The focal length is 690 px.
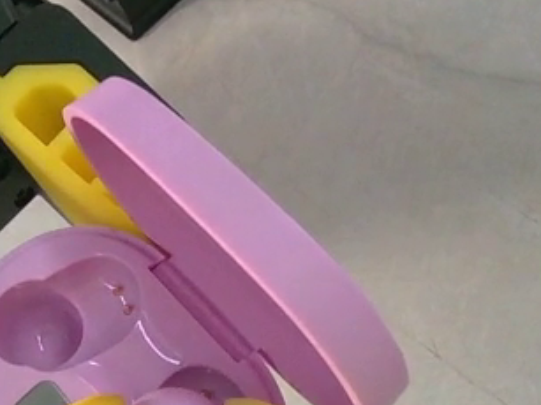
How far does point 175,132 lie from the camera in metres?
0.08

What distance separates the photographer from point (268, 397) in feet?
0.34

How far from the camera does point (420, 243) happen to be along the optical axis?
0.35 meters

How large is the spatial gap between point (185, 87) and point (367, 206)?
5.39 inches

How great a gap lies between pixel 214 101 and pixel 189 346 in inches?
12.61

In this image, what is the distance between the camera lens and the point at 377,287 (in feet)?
1.14

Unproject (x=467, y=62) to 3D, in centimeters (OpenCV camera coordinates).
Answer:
(10.6, -7.6, 39.3)

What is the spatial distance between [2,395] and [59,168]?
0.130ft

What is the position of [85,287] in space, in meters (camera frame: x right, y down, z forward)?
(-0.031, 0.014, 0.112)

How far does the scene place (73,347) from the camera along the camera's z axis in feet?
0.36

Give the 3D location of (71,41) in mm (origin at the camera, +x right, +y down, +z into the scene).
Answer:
(-37, -30, 124)

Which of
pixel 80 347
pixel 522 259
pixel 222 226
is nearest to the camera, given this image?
pixel 222 226

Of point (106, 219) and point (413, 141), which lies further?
point (413, 141)

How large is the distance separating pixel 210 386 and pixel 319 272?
37 millimetres

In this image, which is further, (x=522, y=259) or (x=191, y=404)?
(x=522, y=259)

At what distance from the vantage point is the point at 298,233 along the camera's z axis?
0.08 meters

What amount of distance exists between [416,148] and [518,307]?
0.09m

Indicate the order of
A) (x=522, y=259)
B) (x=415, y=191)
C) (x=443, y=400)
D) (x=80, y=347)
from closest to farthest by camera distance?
(x=80, y=347) < (x=443, y=400) < (x=522, y=259) < (x=415, y=191)

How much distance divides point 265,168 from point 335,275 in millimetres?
313

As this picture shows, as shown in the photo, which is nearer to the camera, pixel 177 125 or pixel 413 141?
pixel 177 125

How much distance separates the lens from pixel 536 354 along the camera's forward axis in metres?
0.32

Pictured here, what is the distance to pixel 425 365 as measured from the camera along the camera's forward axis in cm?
32.9

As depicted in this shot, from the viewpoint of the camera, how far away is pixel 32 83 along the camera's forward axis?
0.394 feet
